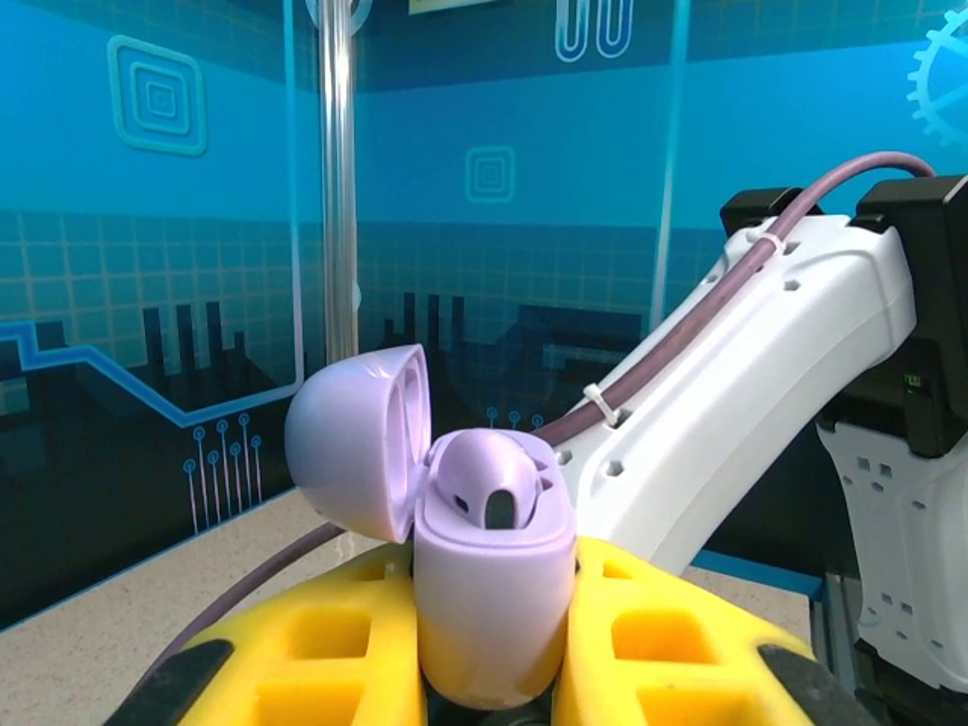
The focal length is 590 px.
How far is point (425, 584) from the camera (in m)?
0.067
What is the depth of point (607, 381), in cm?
20.9
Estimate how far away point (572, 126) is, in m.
0.759
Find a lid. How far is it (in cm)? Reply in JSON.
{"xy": [357, 422], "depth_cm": 6.6}
